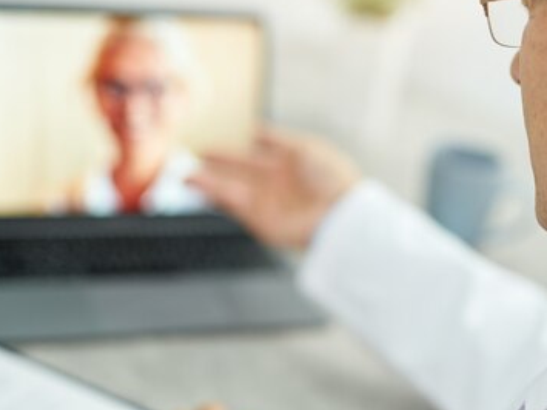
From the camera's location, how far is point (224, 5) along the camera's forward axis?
1842 mm

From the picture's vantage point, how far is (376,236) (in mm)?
1088

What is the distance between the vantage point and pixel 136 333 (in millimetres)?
1015

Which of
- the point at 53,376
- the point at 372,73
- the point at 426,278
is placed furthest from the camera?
the point at 372,73

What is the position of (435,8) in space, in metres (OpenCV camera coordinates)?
(0.28, -0.34, 1.75)

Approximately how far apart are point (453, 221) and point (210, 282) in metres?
0.31

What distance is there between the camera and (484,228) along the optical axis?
1231mm

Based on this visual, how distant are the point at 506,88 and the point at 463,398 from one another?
0.41m

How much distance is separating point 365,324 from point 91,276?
0.29 m

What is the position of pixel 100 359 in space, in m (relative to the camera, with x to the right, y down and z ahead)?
(-0.16, 0.14, 0.97)

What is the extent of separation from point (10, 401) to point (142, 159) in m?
0.44

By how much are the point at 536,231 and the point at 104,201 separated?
518mm

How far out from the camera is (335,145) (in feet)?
4.97

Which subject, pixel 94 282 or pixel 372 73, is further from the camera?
pixel 372 73

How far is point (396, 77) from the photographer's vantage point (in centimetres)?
154

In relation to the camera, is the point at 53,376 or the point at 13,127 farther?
the point at 13,127

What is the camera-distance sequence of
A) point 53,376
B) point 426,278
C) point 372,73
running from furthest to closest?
point 372,73
point 426,278
point 53,376

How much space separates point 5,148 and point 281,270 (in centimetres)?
33

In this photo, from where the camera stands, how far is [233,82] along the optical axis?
1.25 metres

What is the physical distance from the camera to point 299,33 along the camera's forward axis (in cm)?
195

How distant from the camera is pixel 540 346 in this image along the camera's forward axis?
948mm

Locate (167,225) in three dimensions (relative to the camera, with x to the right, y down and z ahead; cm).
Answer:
(-12, 2, 122)

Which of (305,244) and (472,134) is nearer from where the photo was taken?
(305,244)
